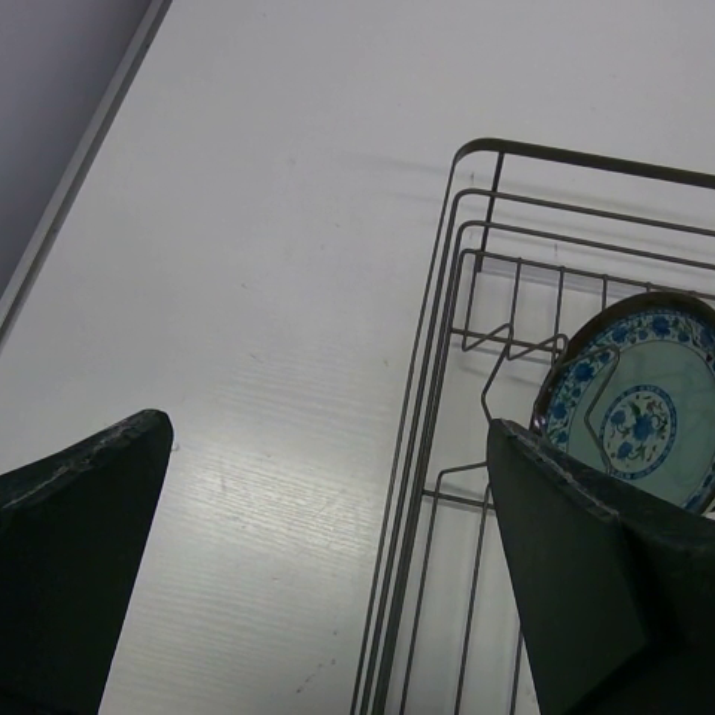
approach-axis distance from the fingertips to the blue-patterned plate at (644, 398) - 10.4 centimetres.
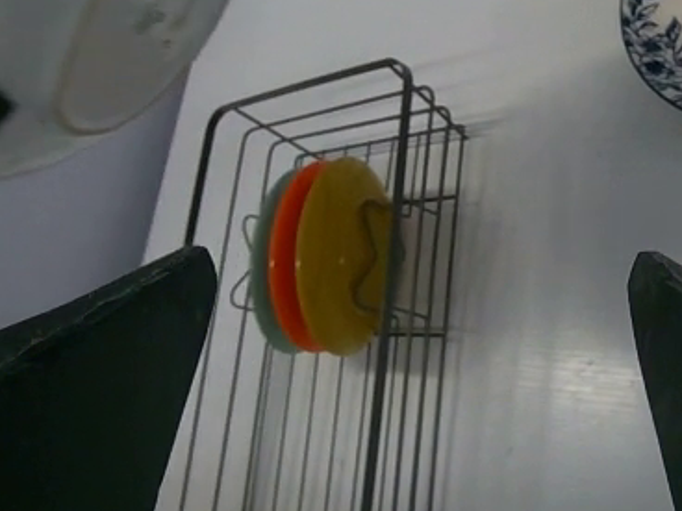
approach-axis distance from the fingertips to the yellow-rimmed plate at (345, 224) - 22.8 centimetres.
